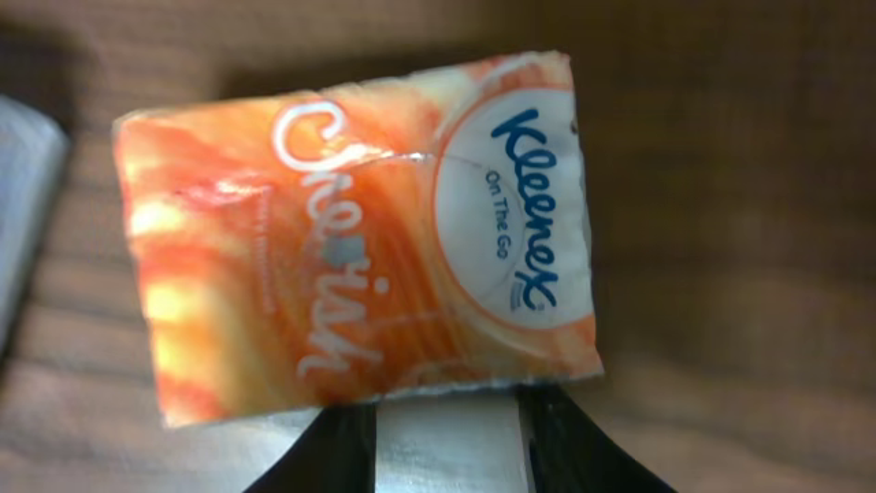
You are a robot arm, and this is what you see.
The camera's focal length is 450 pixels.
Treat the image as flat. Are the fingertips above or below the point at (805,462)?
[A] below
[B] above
B
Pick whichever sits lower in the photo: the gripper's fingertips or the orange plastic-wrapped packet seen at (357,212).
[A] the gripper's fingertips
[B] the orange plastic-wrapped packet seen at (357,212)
A
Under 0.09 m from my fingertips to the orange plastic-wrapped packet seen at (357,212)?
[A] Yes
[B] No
A
